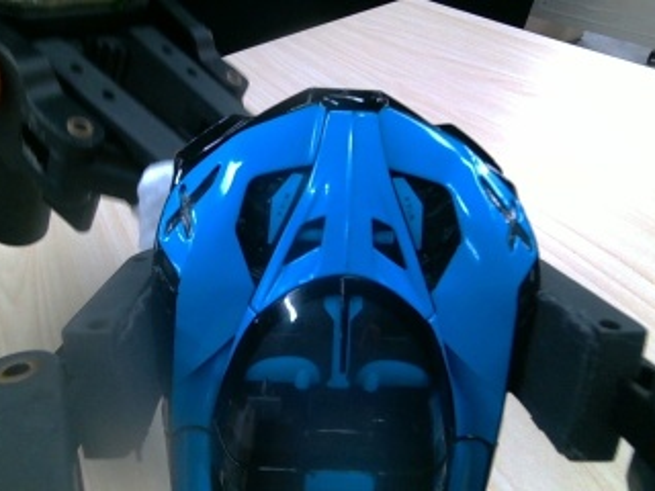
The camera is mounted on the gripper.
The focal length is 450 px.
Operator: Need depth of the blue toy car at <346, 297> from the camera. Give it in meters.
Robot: 0.068 meters.
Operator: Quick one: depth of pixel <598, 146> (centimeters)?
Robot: 33.4 centimeters.
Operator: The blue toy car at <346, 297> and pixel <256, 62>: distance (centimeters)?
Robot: 46.4 centimeters.
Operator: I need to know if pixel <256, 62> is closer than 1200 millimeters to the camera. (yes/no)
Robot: Yes.
